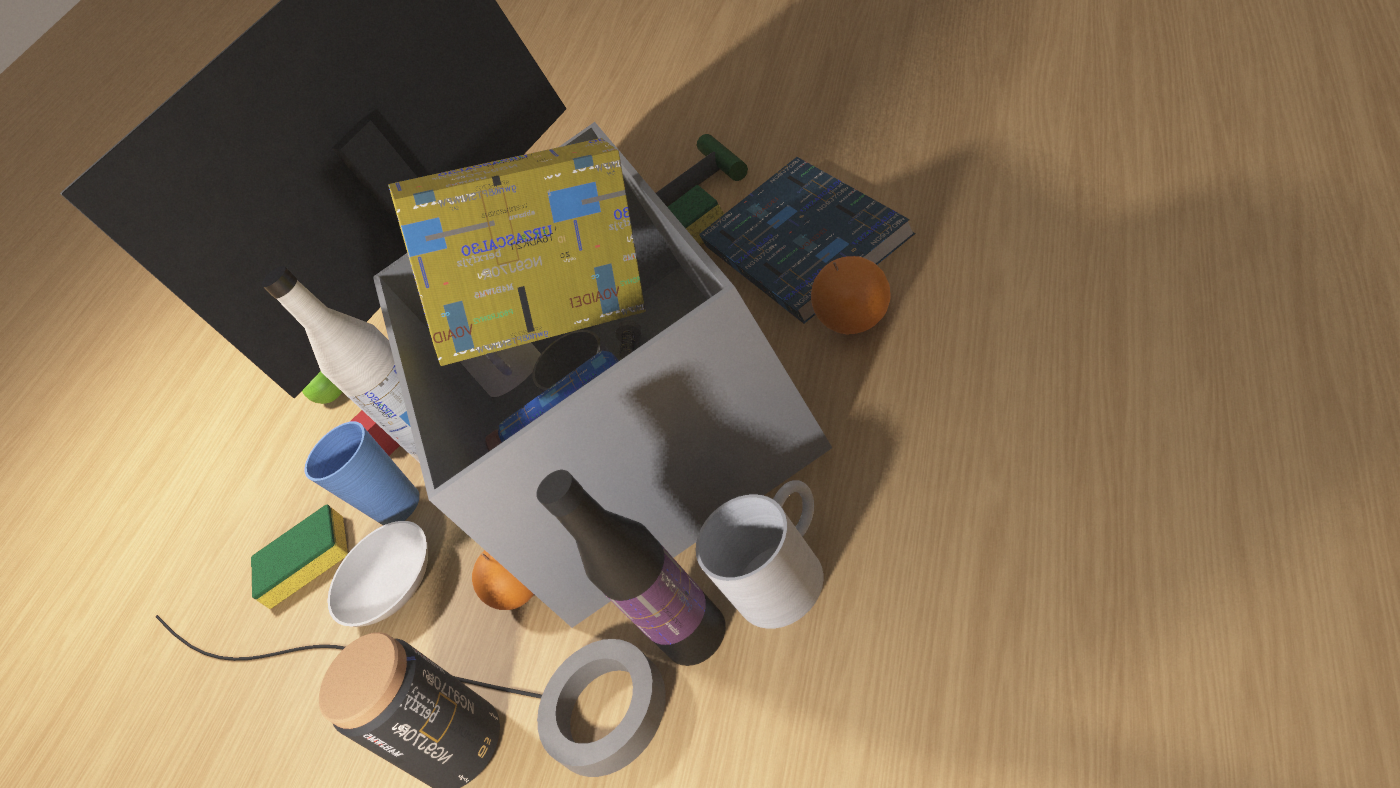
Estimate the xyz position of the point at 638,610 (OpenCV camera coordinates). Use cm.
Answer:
(-4.9, 17.2, 79.6)

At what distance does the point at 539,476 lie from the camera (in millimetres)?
835

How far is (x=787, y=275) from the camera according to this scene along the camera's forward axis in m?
1.10

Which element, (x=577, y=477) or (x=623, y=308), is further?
(x=623, y=308)

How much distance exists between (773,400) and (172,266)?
74.8 cm

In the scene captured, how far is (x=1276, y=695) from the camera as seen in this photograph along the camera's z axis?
0.64 m

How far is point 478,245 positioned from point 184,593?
0.70m

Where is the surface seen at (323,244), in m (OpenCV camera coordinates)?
(-0.481, -0.191, 1.279)

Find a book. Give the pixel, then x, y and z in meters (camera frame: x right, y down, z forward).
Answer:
(802, 233), at (0.117, -0.183, 1.141)

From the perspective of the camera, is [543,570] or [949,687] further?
[543,570]

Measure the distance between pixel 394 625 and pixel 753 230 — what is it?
0.60 m

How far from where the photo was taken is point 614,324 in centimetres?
122.7

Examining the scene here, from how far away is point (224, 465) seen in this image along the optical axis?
4.750ft

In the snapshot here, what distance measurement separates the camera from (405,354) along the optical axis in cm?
99.7

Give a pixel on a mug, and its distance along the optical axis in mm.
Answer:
[750, 545], 887 mm

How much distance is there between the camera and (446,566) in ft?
3.56

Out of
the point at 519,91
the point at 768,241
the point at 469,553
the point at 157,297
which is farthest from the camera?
the point at 157,297

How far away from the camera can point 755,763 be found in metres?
0.78

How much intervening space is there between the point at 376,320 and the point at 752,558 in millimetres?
863
